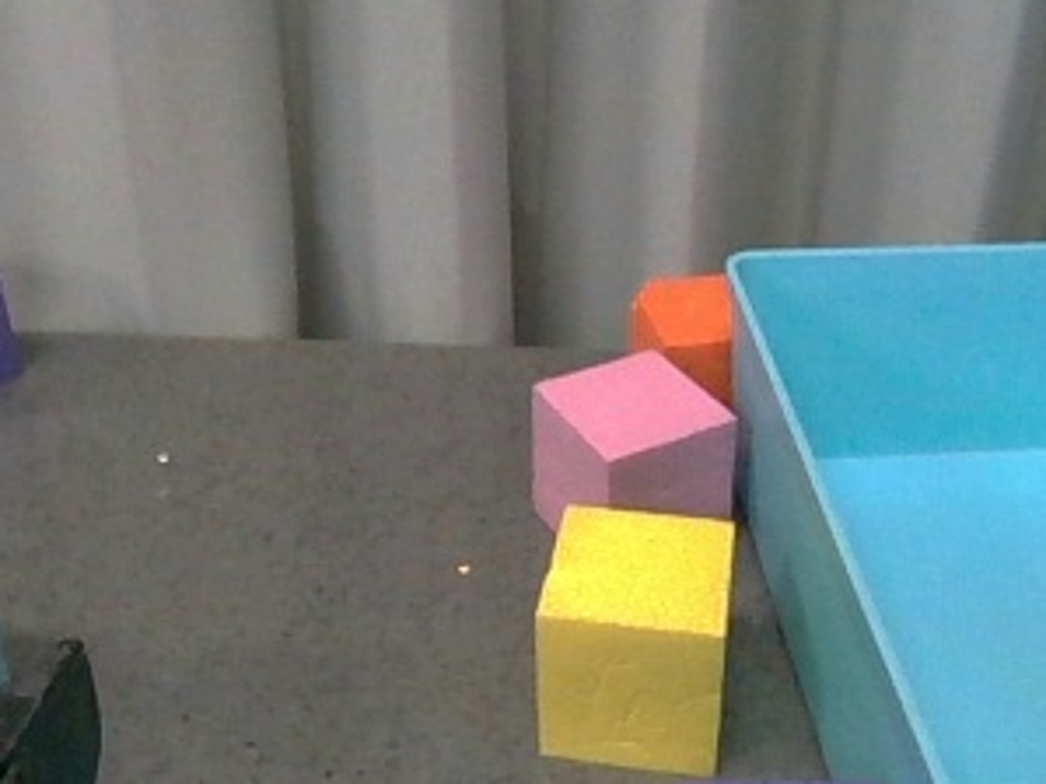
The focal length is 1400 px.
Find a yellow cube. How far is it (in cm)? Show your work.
Location: (631, 628)
Opposite edges: (619, 763), (644, 512)
Apparent span = √((644 − 619)² + (763 − 512)²) = 252 px
True span ≈ 8.2 cm
Depth = focal length × true span ÷ apparent span = 1400 × 8.2 ÷ 252 = 45.6 cm
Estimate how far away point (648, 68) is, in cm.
66.6
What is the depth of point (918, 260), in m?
0.572
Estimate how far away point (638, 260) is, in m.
0.724
